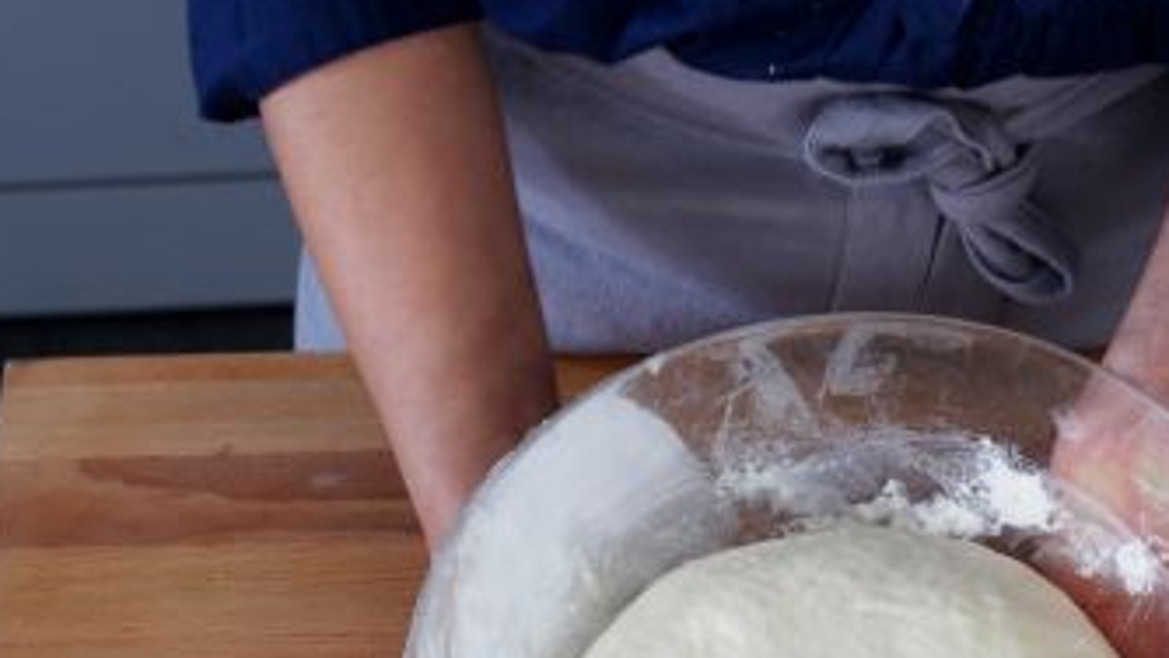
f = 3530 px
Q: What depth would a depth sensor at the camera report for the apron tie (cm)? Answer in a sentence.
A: The distance from the camera to the apron tie is 120.4 centimeters.
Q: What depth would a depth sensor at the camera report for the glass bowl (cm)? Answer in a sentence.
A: The distance from the camera to the glass bowl is 113.1 centimeters.
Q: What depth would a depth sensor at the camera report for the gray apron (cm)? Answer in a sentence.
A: The distance from the camera to the gray apron is 125.9 centimeters.
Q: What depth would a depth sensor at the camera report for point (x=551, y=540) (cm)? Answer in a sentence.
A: The distance from the camera to point (x=551, y=540) is 107.8 centimeters.
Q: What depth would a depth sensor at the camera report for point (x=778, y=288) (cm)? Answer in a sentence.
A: The distance from the camera to point (x=778, y=288) is 129.4 centimeters.
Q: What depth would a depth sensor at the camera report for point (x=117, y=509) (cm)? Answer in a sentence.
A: The distance from the camera to point (x=117, y=509) is 117.4 centimeters.
